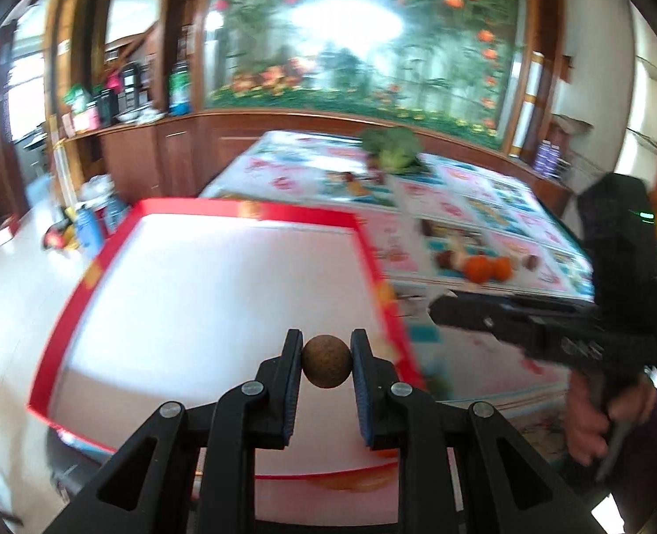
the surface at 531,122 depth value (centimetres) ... 117.6
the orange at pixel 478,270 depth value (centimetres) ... 27.3
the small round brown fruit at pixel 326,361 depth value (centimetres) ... 10.2
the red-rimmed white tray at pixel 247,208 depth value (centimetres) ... 29.0
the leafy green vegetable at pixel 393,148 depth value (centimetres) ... 49.5
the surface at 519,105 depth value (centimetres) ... 109.1
